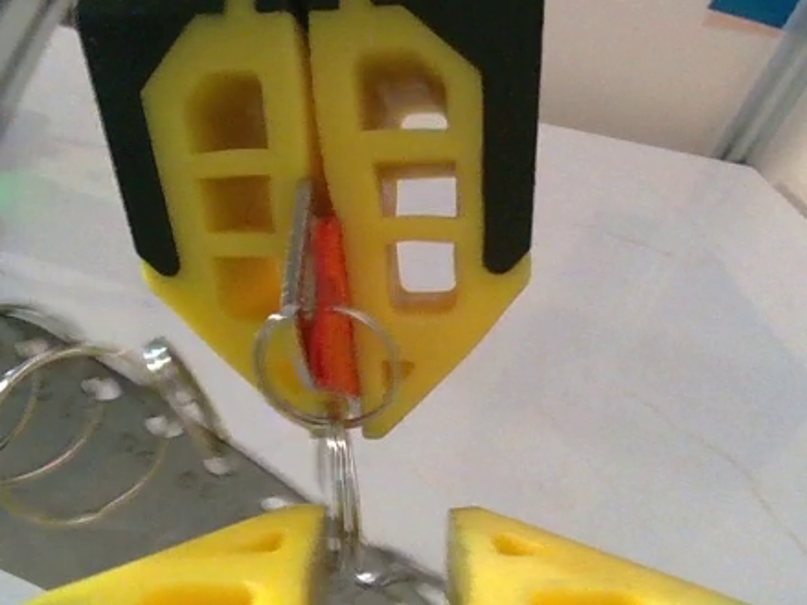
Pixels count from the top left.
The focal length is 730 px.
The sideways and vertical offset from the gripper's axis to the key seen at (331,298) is 0 in left and 1 in up.
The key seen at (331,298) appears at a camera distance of 4 in.
